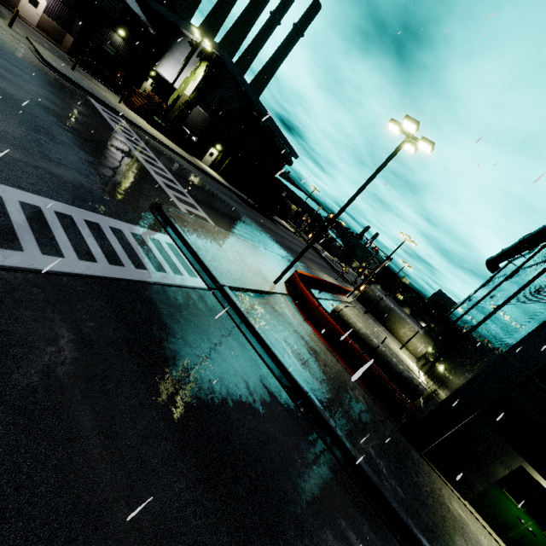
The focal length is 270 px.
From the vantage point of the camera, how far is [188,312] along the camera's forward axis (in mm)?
7500

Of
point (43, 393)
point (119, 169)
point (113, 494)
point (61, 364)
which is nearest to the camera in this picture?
point (113, 494)

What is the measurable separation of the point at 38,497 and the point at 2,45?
22.3 metres

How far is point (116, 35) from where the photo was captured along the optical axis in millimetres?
29359

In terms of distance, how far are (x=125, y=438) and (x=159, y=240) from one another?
712 cm

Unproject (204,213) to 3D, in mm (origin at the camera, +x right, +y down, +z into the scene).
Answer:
(-4343, -3750, 17266)

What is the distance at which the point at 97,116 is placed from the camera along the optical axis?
1734cm

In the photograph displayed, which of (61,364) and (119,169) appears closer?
(61,364)

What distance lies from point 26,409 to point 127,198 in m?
8.98

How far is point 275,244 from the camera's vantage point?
93.5 feet

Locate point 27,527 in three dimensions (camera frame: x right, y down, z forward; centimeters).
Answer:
(-241, 250, 268)

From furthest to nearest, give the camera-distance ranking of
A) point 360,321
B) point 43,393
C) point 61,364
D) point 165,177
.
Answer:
point 165,177 → point 360,321 → point 61,364 → point 43,393

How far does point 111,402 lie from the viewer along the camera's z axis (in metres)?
4.18

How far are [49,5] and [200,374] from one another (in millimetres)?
40060

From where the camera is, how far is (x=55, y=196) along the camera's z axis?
7.35m

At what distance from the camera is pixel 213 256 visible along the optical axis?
11.6m

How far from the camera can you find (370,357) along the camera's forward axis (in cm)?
1236

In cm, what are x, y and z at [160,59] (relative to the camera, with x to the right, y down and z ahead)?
(-1341, -2554, 3262)

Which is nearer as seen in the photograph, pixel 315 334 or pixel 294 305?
pixel 315 334

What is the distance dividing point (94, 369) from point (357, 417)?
9.22 m

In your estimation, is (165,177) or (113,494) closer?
(113,494)

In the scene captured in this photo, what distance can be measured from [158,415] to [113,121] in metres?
21.8

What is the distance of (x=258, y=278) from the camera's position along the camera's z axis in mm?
13719
